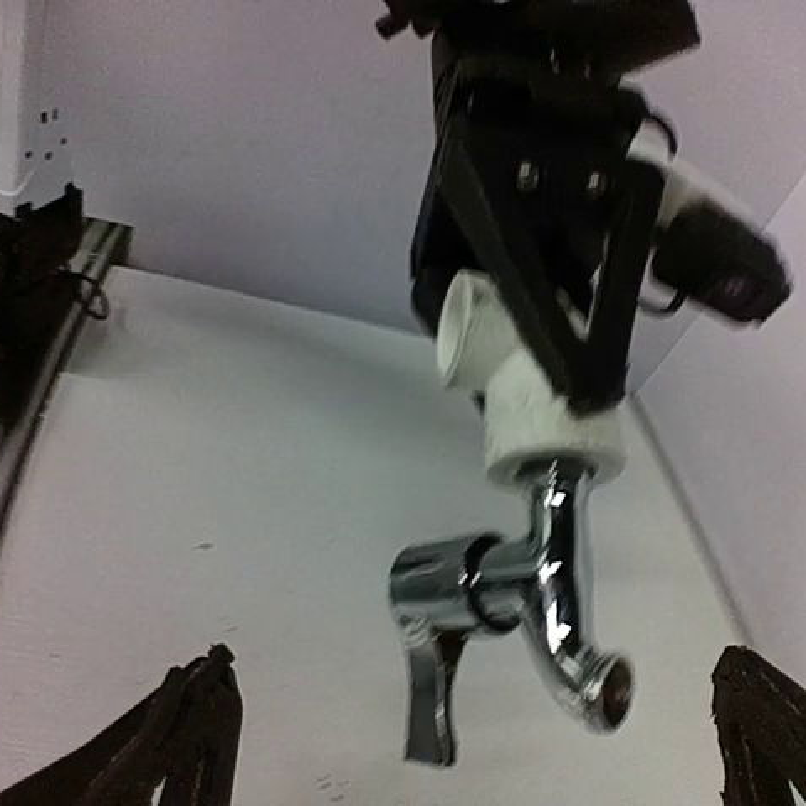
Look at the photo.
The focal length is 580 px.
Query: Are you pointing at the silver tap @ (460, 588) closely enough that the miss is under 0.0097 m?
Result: No
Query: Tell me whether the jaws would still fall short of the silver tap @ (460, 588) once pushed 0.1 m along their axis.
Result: No
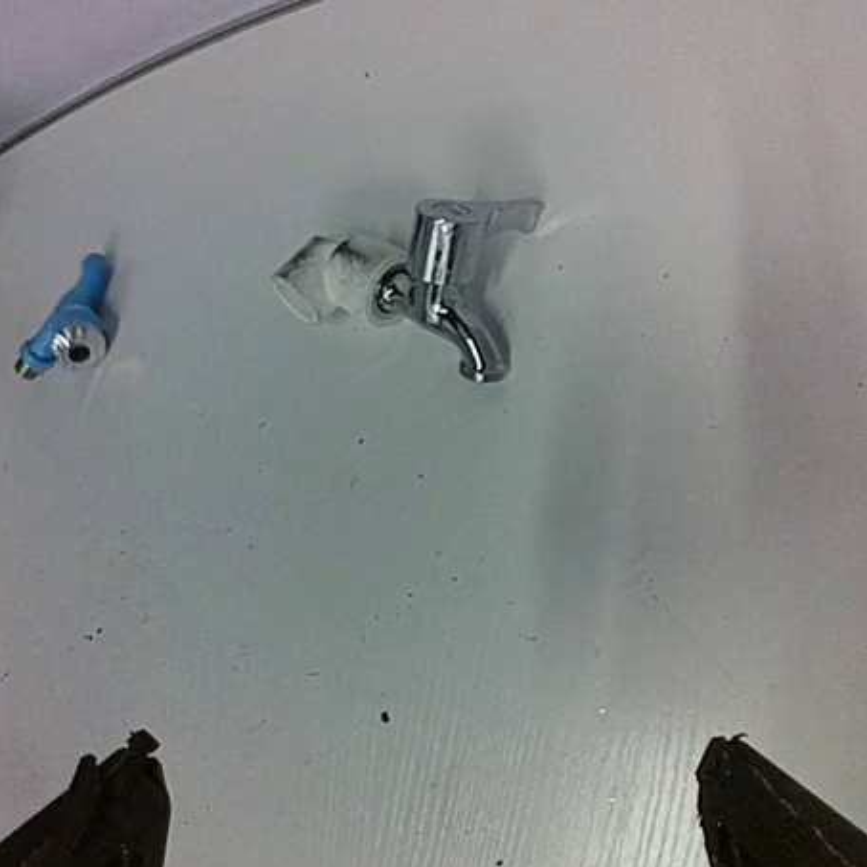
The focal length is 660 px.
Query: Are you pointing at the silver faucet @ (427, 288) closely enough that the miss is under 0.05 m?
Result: Yes
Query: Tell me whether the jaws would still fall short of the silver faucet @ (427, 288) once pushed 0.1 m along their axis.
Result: Yes
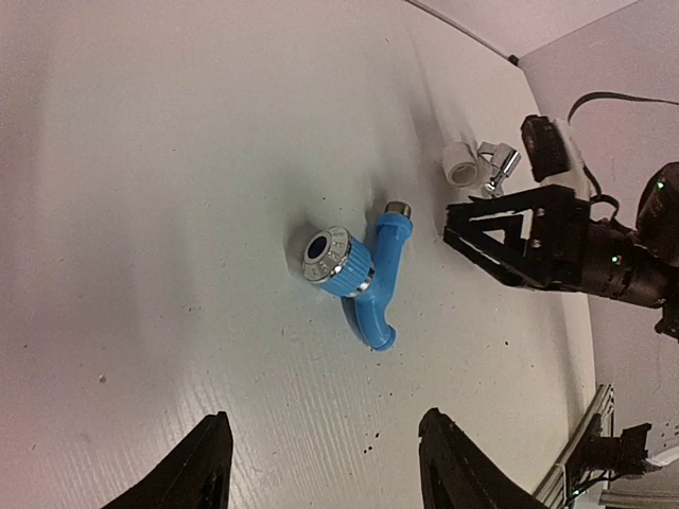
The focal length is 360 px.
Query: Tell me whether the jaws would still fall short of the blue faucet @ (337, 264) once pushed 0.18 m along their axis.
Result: No
